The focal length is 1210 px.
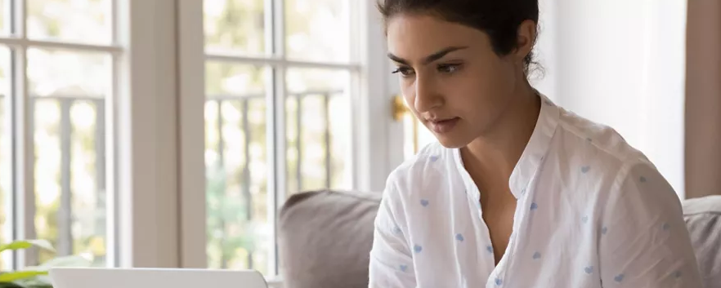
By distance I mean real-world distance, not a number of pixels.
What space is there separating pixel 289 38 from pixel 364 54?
0.20 m

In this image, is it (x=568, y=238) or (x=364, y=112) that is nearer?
(x=568, y=238)

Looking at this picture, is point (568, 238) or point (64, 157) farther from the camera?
point (64, 157)

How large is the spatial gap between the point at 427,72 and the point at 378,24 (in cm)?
157

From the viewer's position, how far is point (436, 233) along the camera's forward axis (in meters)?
1.59

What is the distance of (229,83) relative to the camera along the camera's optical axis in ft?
9.29

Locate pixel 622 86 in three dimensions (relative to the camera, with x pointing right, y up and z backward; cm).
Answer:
(63, 14, -291)

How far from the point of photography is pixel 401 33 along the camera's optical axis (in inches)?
58.2

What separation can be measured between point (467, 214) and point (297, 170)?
144 cm

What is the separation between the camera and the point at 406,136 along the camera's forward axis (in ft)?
10.3

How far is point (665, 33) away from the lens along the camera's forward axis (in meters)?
2.69

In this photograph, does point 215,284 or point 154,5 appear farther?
point 154,5

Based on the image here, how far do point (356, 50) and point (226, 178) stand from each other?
0.50 m

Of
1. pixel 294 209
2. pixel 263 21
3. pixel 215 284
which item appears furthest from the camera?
pixel 263 21

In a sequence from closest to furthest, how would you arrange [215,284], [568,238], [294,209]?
[215,284] < [568,238] < [294,209]

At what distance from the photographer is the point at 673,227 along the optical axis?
55.4 inches

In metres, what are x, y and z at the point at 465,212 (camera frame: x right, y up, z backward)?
(0.14, -0.09, -1.57)

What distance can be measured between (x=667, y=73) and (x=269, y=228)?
0.99 m

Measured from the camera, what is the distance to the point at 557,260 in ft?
4.81

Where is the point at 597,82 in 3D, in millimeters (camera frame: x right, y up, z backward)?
(586, 152, -3005)

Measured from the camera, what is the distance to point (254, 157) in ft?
9.49

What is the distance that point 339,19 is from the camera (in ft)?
10.1

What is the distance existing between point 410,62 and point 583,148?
24 centimetres
